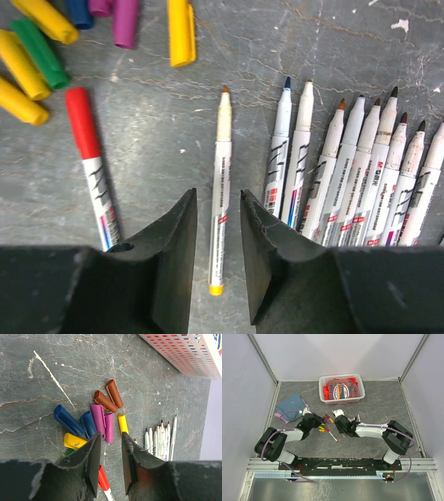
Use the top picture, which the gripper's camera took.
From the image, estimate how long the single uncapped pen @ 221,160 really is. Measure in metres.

About 0.13 metres.

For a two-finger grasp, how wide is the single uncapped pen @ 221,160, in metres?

About 0.01 metres.

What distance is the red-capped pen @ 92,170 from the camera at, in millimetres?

About 164 millimetres.

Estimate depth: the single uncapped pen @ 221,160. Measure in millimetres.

About 160 millimetres.

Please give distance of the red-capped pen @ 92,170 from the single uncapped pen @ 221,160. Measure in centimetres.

About 8 centimetres.

